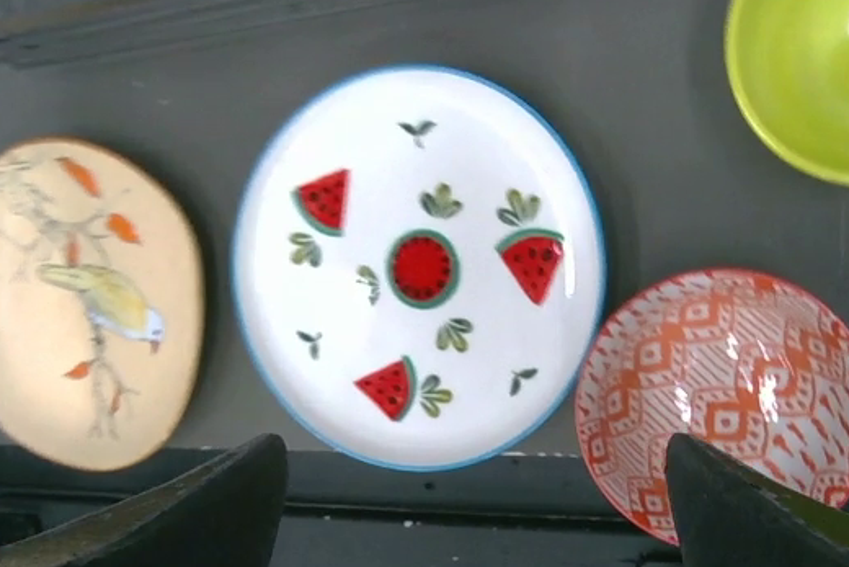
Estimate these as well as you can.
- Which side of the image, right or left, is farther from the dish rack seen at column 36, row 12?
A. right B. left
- A
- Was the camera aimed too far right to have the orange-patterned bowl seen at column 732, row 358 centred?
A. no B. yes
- A
